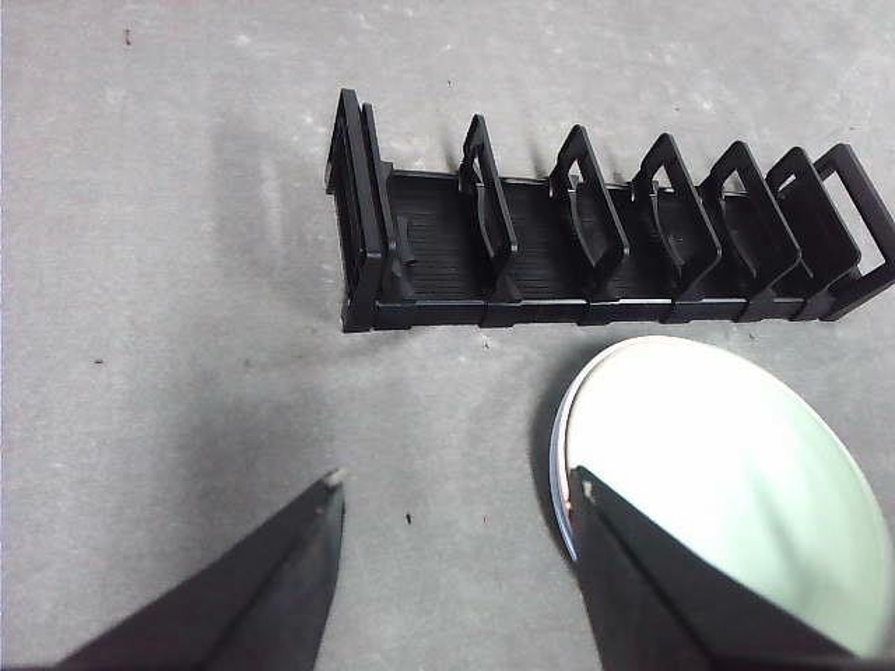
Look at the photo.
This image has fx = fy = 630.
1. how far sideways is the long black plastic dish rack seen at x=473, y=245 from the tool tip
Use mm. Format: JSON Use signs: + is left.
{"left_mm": -9}
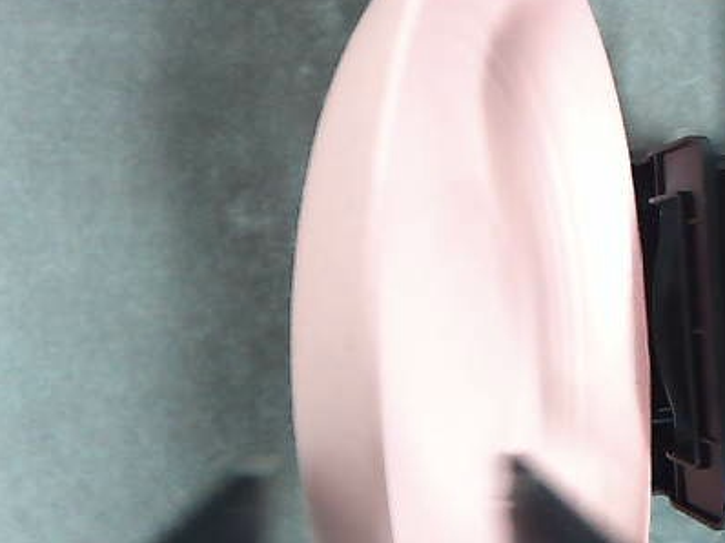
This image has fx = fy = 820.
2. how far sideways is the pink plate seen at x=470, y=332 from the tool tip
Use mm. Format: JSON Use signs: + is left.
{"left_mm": -22}
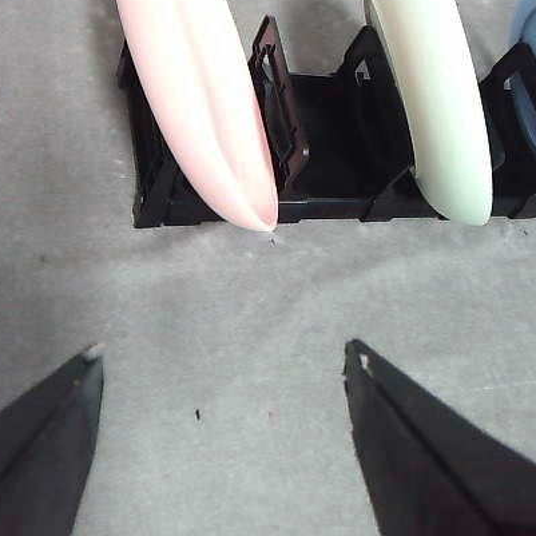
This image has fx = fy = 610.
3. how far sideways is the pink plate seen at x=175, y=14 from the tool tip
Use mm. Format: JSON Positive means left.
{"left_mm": 23}
